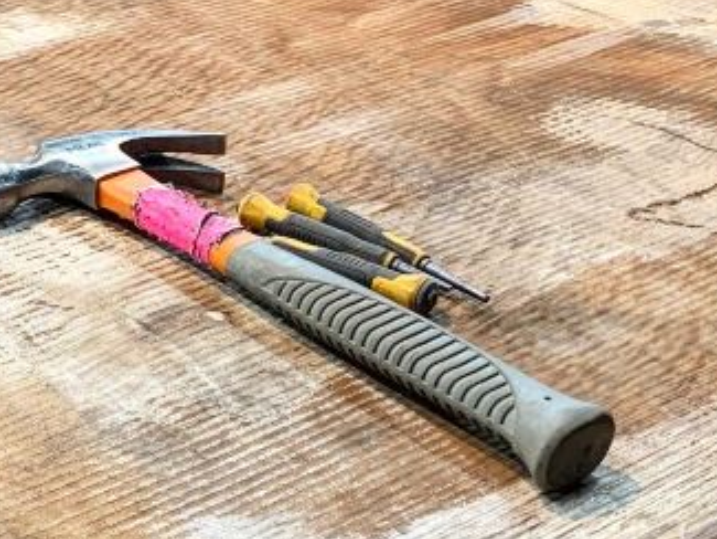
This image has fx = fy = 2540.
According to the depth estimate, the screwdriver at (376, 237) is four feet from the camera.
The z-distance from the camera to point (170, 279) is four feet.
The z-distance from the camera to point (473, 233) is five feet.
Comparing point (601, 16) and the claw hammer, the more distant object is point (601, 16).
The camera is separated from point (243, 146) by five feet.
